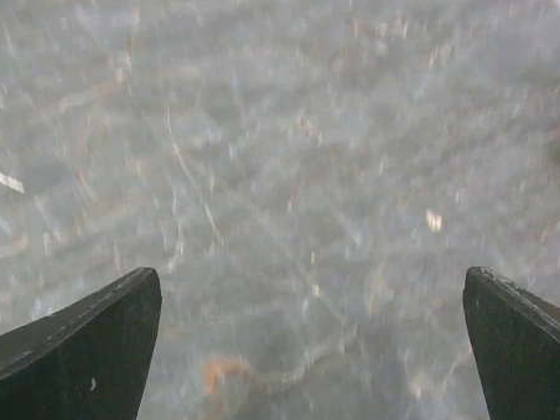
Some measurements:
est. distance the spot at pixel (398, 257) to the spot at pixel (40, 288) (centimeters) ... 16.0
range delta the spot at pixel (378, 286) minus the spot at pixel (507, 302) (centimeters) ... 12.8
the spot at pixel (398, 257) camera range (centimeters) ... 25.0
